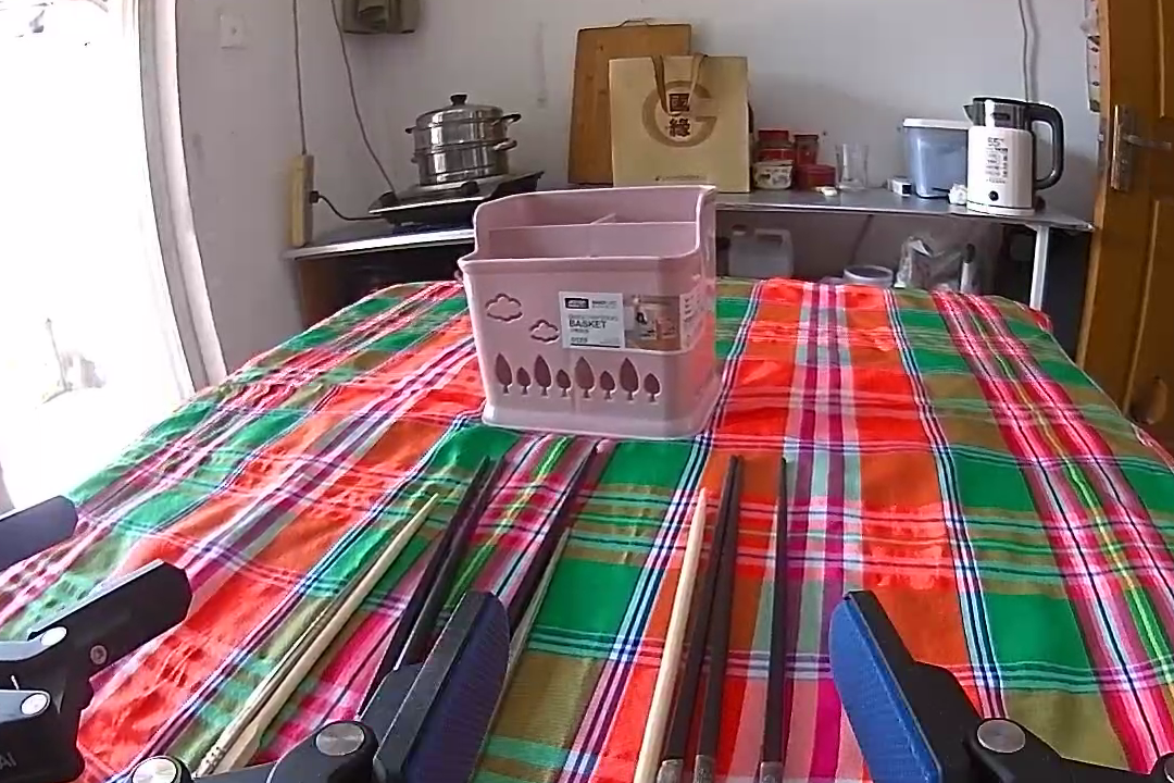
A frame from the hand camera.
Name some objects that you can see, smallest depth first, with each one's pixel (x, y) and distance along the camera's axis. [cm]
1. light wooden chopstick: [232, 750]; 18.8 cm
2. dark brown chopstick: [590, 465]; 37.3 cm
3. pink plastic basket: [591, 311]; 37.8 cm
4. white electric kettle: [1002, 178]; 112.2 cm
5. clear plastic container: [935, 149]; 133.6 cm
6. brown paper bag: [683, 119]; 137.3 cm
7. clear plastic container: [851, 165]; 148.0 cm
8. wooden cutting board: [589, 158]; 165.4 cm

